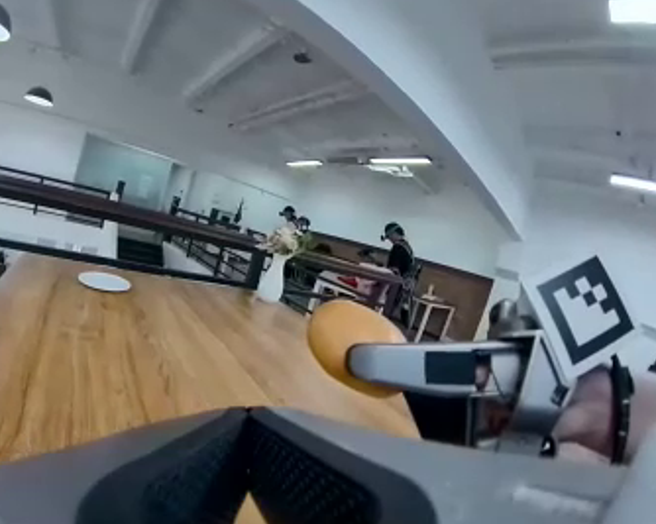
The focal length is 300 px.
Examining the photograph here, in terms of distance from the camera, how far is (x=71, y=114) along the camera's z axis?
153.53 inches

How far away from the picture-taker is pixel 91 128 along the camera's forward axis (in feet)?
13.90

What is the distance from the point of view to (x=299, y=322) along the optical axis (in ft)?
3.48

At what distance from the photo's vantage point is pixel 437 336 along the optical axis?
5.51 m

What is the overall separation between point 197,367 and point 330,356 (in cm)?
39.2

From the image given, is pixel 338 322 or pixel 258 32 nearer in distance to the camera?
pixel 338 322

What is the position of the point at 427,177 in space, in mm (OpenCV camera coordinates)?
(1960, -1598, 5807)

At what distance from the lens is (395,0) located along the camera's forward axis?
1688 millimetres

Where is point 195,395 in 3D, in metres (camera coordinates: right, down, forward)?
(-0.201, 0.220, 0.420)

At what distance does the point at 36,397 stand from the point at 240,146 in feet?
22.31

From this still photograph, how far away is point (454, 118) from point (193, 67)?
439.1 centimetres

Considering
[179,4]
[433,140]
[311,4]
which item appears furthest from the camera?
[179,4]

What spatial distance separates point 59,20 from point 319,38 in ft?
15.75

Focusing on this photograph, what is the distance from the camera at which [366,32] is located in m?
1.49

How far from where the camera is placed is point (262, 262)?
1.40 m

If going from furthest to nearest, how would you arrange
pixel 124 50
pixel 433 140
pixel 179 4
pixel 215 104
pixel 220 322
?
pixel 215 104 → pixel 124 50 → pixel 179 4 → pixel 433 140 → pixel 220 322

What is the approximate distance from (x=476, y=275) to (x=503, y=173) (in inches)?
89.40

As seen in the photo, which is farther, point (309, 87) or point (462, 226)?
point (462, 226)

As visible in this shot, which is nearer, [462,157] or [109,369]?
[109,369]

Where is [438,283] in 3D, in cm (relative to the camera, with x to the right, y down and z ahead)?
(207.2, 40.0, 569.5)

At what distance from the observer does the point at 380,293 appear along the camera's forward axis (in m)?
2.51

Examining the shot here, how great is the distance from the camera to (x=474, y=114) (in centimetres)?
268.9

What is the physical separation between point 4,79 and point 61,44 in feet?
4.40
